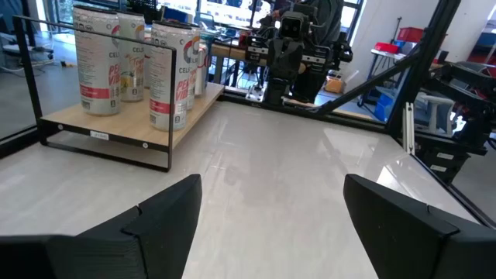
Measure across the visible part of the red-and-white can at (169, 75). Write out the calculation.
True size: about 15.7 cm
Edges: (166, 129), (172, 22)
Size in the image = sqrt((172 - 166)^2 + (129 - 22)^2) = 107 px
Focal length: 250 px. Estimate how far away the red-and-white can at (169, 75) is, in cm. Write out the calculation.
Depth = focal length * true size / size in the image = 250 * 15.7 / 107 = 36.7 cm
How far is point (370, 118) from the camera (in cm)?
78.1
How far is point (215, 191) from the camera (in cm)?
36.6
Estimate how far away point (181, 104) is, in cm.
38.8
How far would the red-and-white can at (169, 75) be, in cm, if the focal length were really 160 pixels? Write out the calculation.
Depth = focal length * true size / size in the image = 160 * 15.7 / 107 = 23.5 cm
